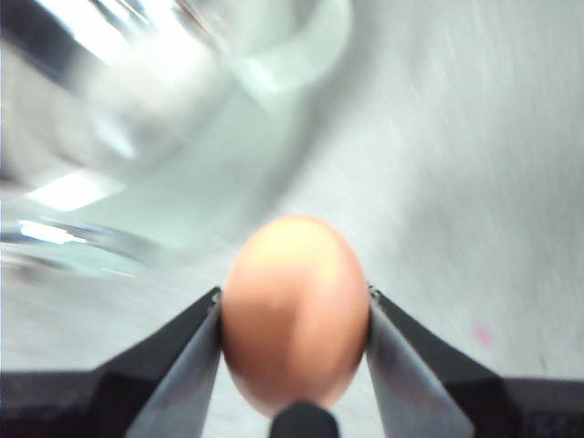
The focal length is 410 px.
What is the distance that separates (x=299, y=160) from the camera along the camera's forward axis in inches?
11.77

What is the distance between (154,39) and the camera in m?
0.304

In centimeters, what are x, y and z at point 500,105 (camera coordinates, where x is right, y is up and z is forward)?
(14.0, 7.8, 28.9)

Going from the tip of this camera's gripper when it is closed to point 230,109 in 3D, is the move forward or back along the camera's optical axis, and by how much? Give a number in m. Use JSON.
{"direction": "forward", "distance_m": 0.055}

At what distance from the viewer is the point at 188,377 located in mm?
93

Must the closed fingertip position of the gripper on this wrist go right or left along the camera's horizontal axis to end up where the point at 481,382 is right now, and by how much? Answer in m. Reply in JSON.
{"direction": "right", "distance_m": 0.031}

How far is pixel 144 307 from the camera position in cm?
28.9

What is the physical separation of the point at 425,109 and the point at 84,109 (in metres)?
0.249

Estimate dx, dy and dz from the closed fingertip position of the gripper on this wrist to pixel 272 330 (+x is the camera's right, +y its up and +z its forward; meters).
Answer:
(-0.008, 0.002, -0.023)

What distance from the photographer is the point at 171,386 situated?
0.275ft

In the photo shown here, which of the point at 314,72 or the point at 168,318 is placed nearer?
the point at 314,72

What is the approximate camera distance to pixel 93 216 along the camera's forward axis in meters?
0.179

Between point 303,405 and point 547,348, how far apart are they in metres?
0.237

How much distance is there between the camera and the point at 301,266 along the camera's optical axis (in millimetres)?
105

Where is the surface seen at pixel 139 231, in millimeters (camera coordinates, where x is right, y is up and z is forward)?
(-78, -7, 201)

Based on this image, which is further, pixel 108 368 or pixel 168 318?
pixel 168 318

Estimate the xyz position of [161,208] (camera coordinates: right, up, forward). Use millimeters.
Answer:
(-65, 4, 195)

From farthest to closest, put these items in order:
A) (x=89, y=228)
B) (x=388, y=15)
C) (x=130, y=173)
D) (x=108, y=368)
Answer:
(x=388, y=15), (x=89, y=228), (x=130, y=173), (x=108, y=368)

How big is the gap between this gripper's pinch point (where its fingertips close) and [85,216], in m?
0.112

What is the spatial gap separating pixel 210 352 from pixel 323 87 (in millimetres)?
245

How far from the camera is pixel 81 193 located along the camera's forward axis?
164 millimetres

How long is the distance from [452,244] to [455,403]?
0.211 m

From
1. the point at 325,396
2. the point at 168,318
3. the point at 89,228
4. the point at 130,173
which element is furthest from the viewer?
the point at 168,318

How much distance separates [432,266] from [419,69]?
14.4 cm

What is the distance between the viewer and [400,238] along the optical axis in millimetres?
277

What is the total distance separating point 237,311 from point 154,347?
0.076 feet

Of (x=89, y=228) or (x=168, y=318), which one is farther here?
(x=168, y=318)
